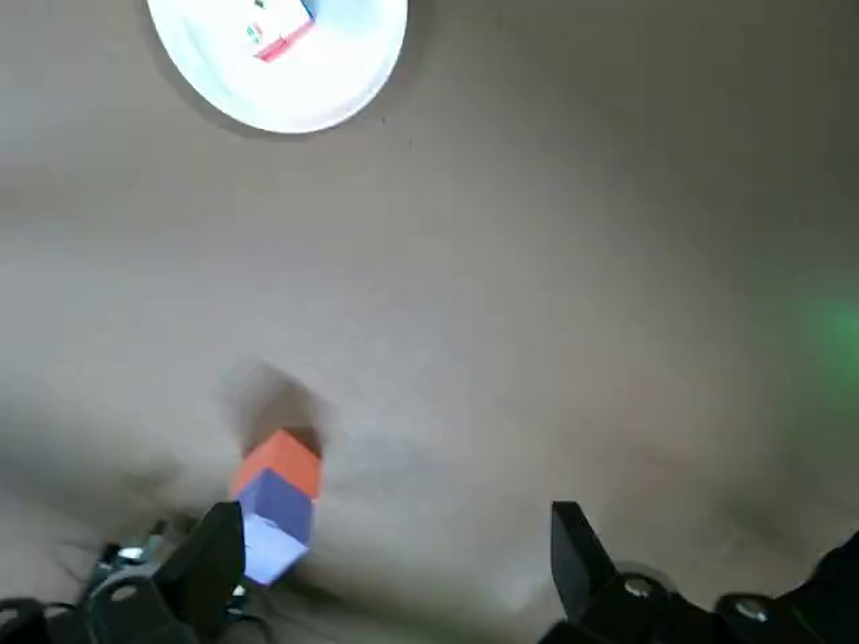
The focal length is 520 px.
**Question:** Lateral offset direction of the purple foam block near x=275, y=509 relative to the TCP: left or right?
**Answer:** left

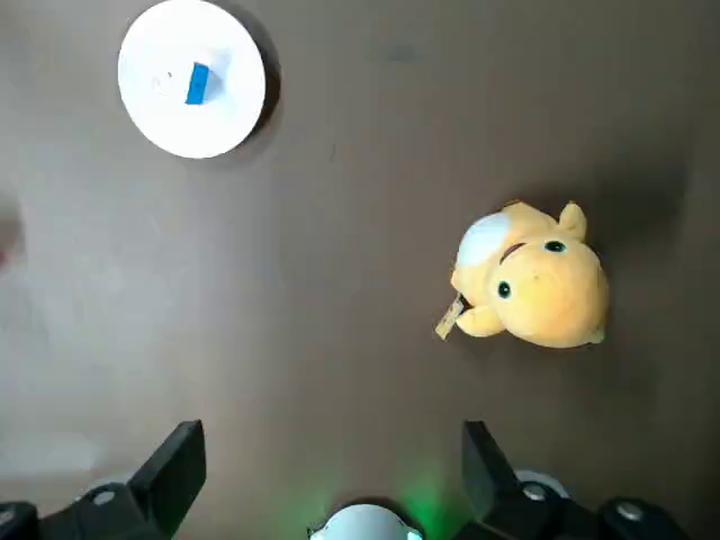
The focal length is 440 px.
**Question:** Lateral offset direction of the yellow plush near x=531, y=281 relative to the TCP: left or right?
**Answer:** right

